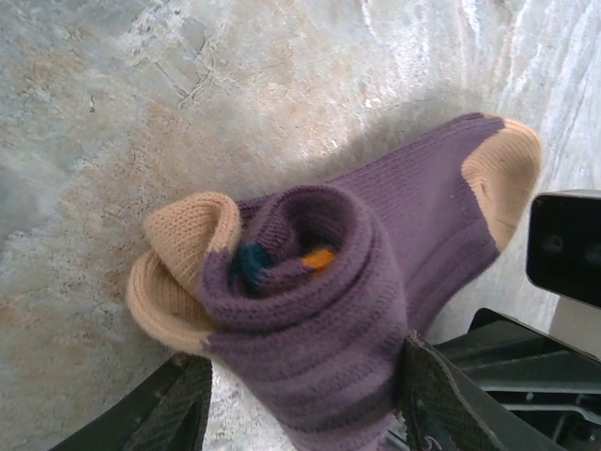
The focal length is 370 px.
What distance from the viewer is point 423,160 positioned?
13.7 cm

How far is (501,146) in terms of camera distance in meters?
0.16

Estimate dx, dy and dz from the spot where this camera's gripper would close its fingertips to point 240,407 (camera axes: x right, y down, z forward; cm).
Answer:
(-2.0, 2.3, 1.9)

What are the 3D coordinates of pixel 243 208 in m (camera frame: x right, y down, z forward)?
(-0.015, -0.005, 0.100)

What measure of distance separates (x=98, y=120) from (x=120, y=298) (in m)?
0.04

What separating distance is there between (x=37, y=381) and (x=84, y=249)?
0.03 metres

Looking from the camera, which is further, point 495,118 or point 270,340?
point 495,118

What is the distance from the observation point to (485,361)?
0.441 ft

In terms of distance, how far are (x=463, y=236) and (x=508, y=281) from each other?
0.10 metres

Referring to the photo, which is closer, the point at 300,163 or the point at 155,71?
the point at 155,71

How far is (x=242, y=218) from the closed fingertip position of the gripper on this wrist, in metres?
0.04

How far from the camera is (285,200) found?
0.10m

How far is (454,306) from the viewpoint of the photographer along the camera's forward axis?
0.635ft

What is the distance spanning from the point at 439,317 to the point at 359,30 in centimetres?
13.7

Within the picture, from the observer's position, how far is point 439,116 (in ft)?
0.54

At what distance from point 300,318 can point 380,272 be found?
0.02 metres

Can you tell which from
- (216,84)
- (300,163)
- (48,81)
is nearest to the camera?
(48,81)

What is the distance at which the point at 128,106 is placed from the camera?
0.275 ft

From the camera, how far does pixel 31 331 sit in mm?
77

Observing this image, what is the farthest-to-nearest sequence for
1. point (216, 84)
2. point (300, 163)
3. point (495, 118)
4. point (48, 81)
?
point (495, 118)
point (300, 163)
point (216, 84)
point (48, 81)

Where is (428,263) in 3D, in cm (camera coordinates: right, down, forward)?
(5.2, 1.5, 14.9)

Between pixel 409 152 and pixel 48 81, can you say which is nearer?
pixel 48 81

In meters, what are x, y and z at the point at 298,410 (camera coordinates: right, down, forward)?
(0.000, 0.040, 0.081)

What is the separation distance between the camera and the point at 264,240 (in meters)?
0.09

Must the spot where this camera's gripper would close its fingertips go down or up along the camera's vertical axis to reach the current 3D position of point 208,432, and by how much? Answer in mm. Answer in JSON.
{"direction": "down", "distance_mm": 28}

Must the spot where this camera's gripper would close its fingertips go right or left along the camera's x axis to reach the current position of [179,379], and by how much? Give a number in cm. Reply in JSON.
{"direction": "left", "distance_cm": 2.4}

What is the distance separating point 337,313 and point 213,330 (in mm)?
28
